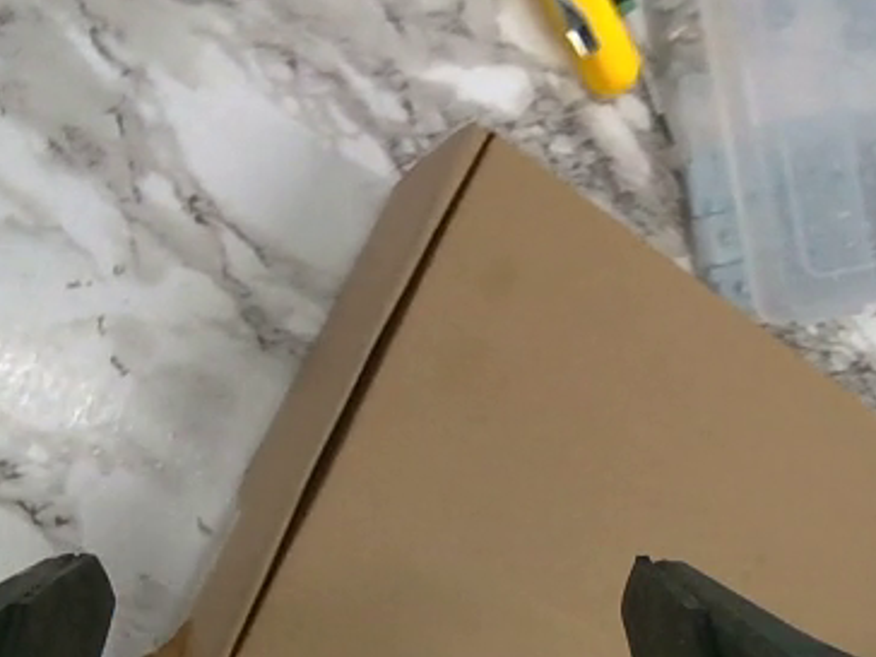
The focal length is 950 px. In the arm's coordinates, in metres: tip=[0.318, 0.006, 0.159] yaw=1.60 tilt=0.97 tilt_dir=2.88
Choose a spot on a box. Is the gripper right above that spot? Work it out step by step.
Box: pixel (530, 407)
Where the gripper would land: (190, 540)
Offset right in the image ≈ 0.080 m
Offset up in the image ≈ 0.039 m
Image right, in the arm's axes = (cos(yaw), sin(yaw)) = (cos(1.60), sin(1.60)) = (-0.029, 1.000)
Image up, in the arm's axes = (-sin(yaw), cos(yaw)) = (-1.000, -0.029)
Move = offset right * image right + offset up * image up = 0.080 * (-0.029, 1.000) + 0.039 * (-1.000, -0.029) = (-0.041, 0.079) m
New position = tip + move = (0.318, 0.006) + (-0.041, 0.079) = (0.277, 0.085) m
Distance to move = sqrt((-0.041)^2 + 0.079^2) = 0.089 m
Lined up (within 0.02 m)? 0.089 >= 0.02, so no
